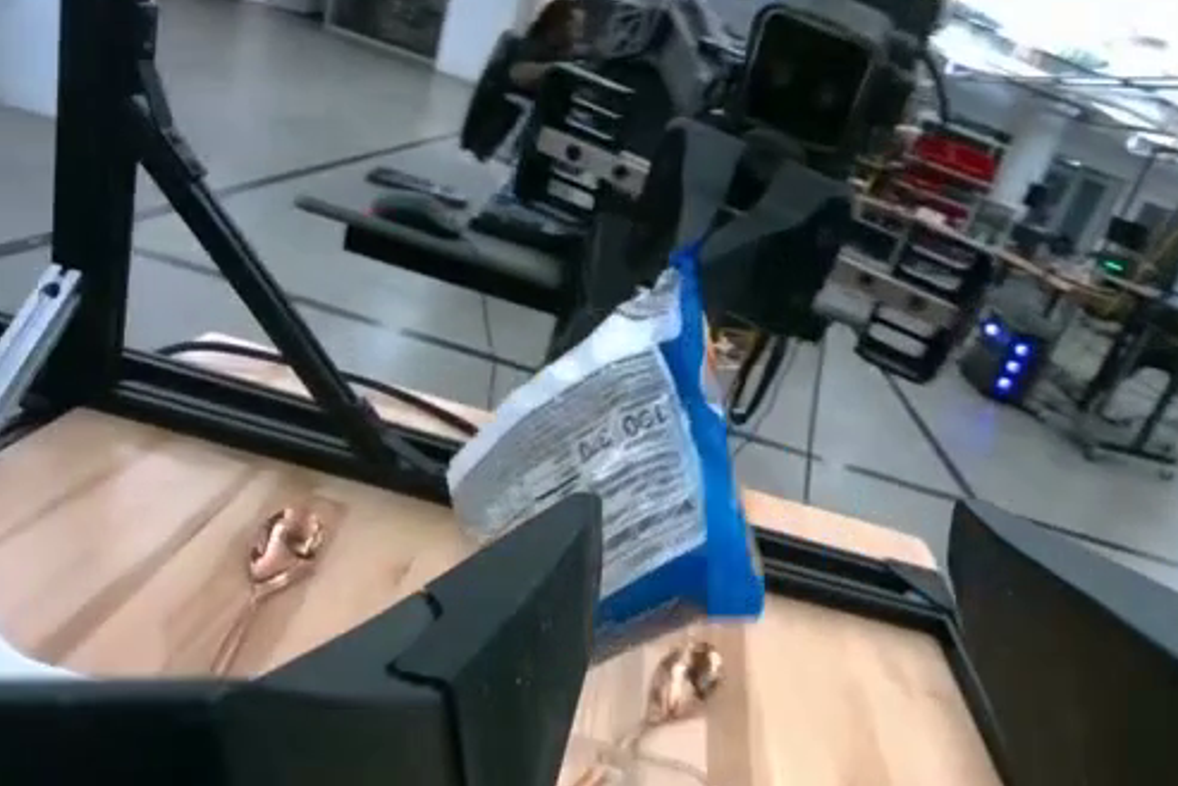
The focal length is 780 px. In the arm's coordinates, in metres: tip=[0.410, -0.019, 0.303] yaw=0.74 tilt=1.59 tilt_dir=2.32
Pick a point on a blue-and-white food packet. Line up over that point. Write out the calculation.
Blue-and-white food packet: pixel (608, 428)
Going straight down, the gripper lands: below the picture
Offset right in the picture ≈ -0.028 m
Offset up in the picture ≈ 0.057 m
Picture right, in the arm's axes = (cos(yaw), sin(yaw)) = (cos(0.74), sin(0.74)) = (0.738, 0.674)
Picture up, in the arm's axes = (-sin(yaw), cos(yaw)) = (-0.674, 0.738)
Move = offset right × picture right + offset up × picture up = -0.028 × (0.738, 0.674) + 0.057 × (-0.674, 0.738) = (-0.059, 0.023) m
New position = tip + move = (0.410, -0.019) + (-0.059, 0.023) = (0.351, 0.004) m
Length of the move = √((-0.059)² + 0.023²) = 0.063 m
Lined up already (within 0.02 m)? 0.063 ≥ 0.02, so no
